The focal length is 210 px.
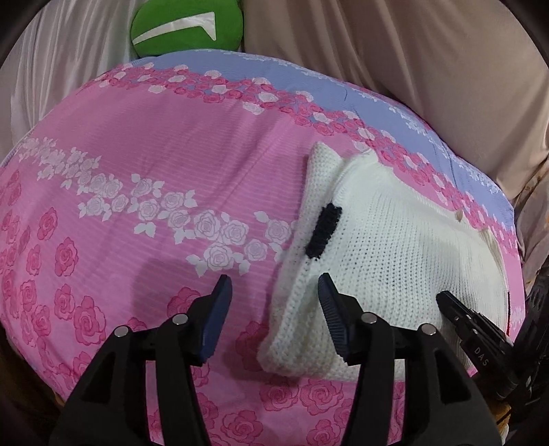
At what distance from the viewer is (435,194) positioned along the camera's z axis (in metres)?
0.306

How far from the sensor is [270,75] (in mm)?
356

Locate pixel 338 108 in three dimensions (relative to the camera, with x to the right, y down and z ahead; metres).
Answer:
(0.127, -0.229, 0.360)

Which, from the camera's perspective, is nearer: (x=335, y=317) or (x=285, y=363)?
(x=335, y=317)

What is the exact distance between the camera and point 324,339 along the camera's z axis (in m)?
0.116

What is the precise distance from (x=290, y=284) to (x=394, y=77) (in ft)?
2.040

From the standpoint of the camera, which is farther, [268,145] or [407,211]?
[268,145]

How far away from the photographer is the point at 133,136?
0.678 ft

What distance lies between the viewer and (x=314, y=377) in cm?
11.2

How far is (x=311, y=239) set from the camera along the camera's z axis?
0.152 meters

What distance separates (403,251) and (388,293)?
0.160ft

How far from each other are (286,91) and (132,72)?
1.197 ft

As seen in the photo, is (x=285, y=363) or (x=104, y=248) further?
(x=104, y=248)

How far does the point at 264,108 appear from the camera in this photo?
11.35 inches

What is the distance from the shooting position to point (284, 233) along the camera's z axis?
0.622 ft

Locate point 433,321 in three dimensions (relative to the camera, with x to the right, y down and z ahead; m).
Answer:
(0.150, 0.092, 0.140)

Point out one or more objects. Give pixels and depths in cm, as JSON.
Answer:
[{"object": "rose-print bed", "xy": [137, 164], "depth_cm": 18.8}]

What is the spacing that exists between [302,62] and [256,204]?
571 mm
